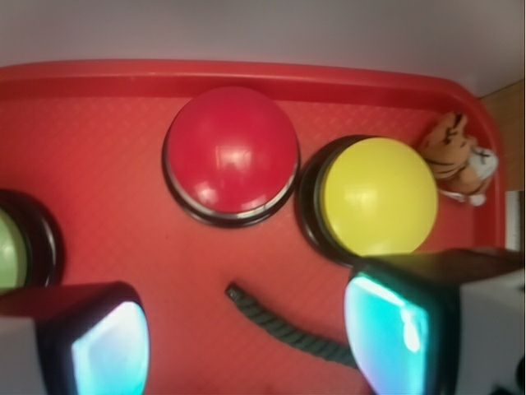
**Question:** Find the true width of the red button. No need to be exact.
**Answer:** 3 inches.

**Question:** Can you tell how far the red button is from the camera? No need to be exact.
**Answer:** 6 inches.

